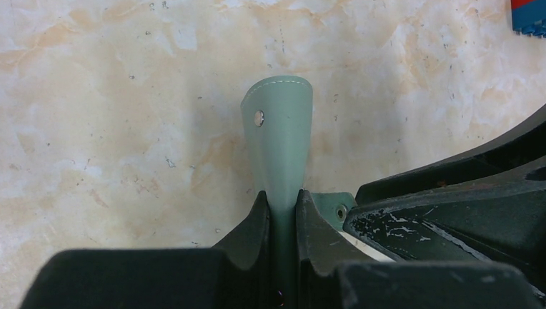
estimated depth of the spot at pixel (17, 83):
0.151 meters
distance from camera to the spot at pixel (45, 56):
0.155 meters
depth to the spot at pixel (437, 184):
0.150 meters
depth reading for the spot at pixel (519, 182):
0.104 meters
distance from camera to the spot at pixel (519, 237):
0.111 meters
